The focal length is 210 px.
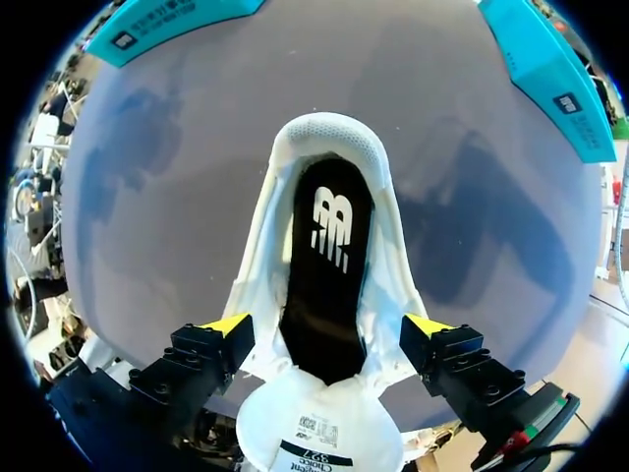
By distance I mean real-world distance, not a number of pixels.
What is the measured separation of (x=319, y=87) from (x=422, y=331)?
0.217 m

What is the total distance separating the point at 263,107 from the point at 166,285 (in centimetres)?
23.3

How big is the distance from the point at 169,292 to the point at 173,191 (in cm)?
12.3

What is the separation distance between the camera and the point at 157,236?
0.185 m

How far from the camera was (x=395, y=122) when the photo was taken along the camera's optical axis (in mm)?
170

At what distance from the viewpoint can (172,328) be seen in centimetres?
20.5

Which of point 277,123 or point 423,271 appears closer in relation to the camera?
point 277,123

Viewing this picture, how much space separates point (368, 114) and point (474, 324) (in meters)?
0.280

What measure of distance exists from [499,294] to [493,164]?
0.168 m

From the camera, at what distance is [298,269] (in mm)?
153

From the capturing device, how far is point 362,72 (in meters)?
0.160

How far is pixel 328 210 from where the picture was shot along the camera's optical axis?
14.1cm

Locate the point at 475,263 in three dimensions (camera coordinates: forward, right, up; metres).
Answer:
(0.193, 0.168, -0.024)

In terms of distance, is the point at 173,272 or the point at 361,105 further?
the point at 173,272

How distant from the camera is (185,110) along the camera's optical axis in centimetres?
16.2

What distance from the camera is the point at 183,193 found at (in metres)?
0.178

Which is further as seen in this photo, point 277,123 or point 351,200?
point 277,123

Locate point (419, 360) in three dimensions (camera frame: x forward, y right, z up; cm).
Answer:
(7.6, 4.1, -5.4)

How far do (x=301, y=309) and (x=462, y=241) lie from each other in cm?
17.6

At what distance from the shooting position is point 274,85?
16.2 cm

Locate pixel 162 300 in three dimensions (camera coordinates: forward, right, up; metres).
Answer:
(0.198, -0.216, -0.076)
